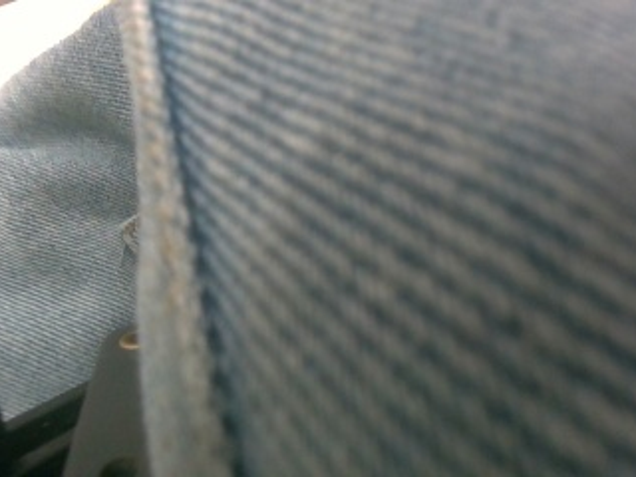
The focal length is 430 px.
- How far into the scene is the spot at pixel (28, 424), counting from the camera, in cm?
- about 6.6cm
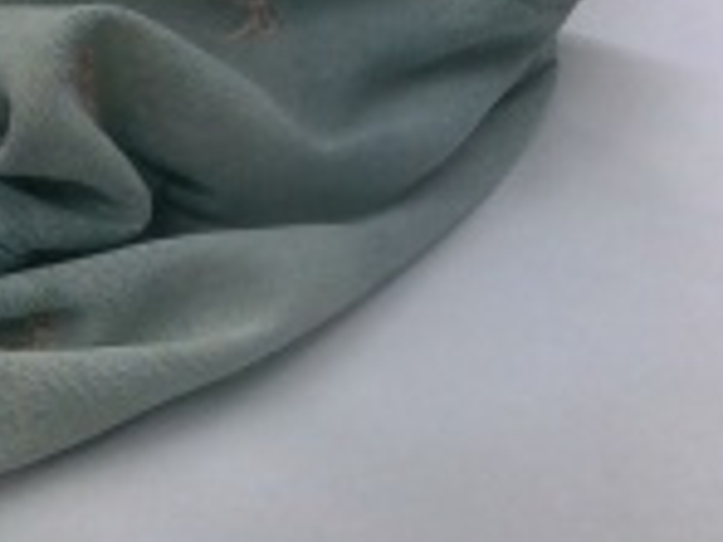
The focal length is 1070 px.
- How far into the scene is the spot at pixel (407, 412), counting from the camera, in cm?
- about 21.8cm
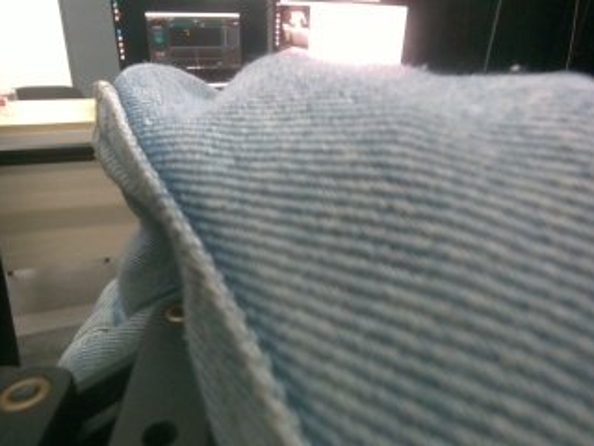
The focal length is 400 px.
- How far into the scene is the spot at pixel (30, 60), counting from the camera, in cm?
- about 320.9cm
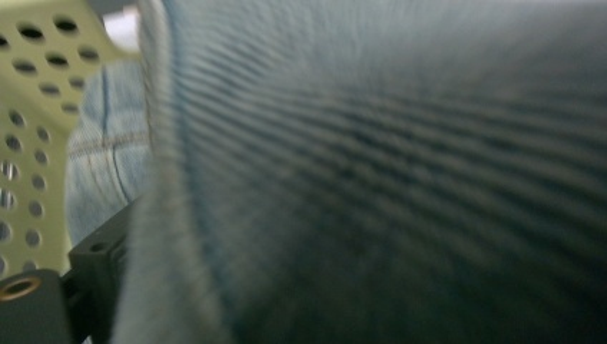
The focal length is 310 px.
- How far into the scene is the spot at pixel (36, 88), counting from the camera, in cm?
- about 16.2cm
